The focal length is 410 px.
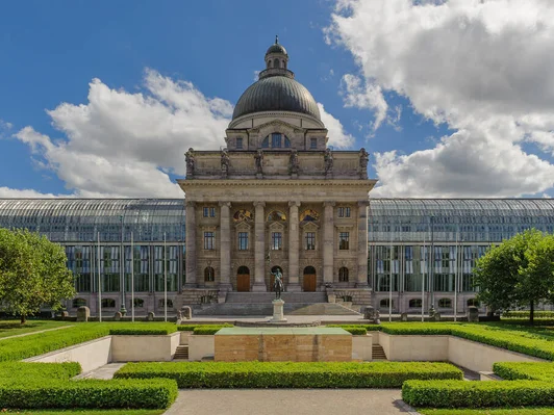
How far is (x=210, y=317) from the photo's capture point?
164ft

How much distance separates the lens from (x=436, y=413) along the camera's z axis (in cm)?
1516

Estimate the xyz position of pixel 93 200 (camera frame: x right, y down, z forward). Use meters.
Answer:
(-34.49, -1.38, 77.74)

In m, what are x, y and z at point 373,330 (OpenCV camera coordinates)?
(8.39, 10.69, 35.93)

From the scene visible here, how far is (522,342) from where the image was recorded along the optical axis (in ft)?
83.4

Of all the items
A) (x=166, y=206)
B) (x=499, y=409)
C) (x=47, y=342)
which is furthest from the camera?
(x=166, y=206)

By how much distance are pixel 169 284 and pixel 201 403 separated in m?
55.6

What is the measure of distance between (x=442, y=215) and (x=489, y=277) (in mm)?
30161

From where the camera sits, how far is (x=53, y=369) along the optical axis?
63.4ft

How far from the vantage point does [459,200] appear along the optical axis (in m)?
77.9

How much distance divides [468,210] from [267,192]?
128 feet

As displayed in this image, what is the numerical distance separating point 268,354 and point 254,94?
54.9m

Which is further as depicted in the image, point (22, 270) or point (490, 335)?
point (22, 270)

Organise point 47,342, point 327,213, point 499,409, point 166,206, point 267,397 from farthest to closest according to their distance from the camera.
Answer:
point 166,206
point 327,213
point 47,342
point 267,397
point 499,409

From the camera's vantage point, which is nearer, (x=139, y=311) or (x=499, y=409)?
(x=499, y=409)

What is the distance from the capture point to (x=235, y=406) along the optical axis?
56.8 ft

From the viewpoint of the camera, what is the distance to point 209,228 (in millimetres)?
63336

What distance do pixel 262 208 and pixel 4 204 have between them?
166ft

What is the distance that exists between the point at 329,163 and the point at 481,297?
27.3 m

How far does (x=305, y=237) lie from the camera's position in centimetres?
6338

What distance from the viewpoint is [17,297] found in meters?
41.1

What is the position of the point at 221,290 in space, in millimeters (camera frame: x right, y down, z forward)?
(-8011, 11984, 59512)

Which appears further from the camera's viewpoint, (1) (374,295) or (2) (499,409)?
(1) (374,295)
